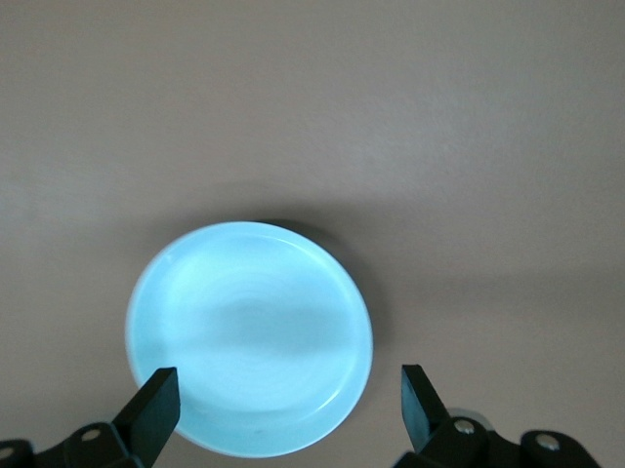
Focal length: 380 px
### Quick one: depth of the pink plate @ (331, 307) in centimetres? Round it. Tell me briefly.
I can't answer that: there isn't a pink plate in the photo.

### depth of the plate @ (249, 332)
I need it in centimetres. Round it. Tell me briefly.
The plate @ (249, 332) has a depth from the camera of 30 cm.

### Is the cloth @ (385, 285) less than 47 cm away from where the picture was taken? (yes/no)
This photo doesn't show any cloth.

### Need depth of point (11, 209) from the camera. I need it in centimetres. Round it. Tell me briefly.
The distance between the lens and point (11, 209) is 30 cm.

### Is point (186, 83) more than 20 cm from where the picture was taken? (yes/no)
yes

